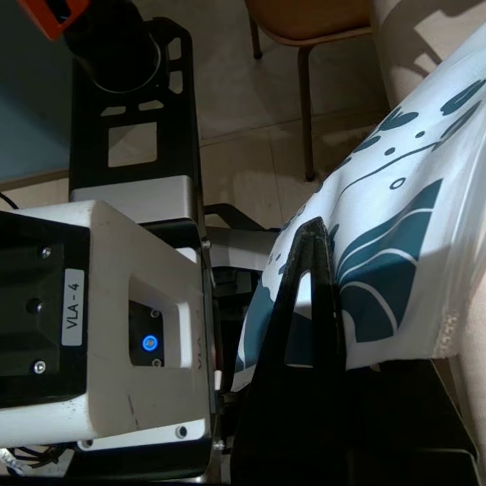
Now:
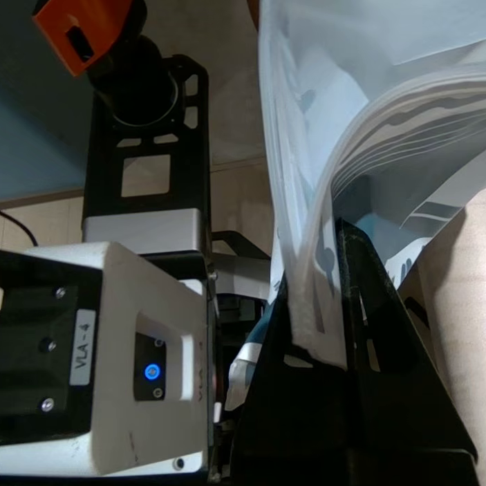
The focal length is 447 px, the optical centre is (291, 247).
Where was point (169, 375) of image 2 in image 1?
[167, 346]
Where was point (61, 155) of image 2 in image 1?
[44, 135]
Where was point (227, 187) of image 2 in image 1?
[217, 161]
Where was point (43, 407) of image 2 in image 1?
[36, 369]
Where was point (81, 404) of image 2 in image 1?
[74, 365]
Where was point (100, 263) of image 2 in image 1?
[87, 222]
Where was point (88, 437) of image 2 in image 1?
[84, 399]
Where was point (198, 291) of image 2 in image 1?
[192, 259]
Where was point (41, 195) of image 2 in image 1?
[27, 178]
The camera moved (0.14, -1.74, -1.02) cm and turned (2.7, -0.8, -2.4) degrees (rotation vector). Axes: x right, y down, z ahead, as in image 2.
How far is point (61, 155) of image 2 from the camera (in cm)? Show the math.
Same point in image 1: (44, 135)
Lens distortion: small
Corrected for the turn = (44, 135) rotated by (-2.7, 0.8, 2.4) degrees = (59, 148)
Disparity in y = 148 − 155 = -7 px, too small to triangulate
Estimated depth ≈ 112.5 cm
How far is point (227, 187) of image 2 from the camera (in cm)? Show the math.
Same point in image 1: (217, 161)
Lens distortion: small
Corrected for the turn = (217, 161) rotated by (-2.7, 0.8, 2.4) degrees = (227, 180)
Disparity in y = 180 − 187 = -7 px, too small to triangulate
Estimated depth ≈ 123.0 cm
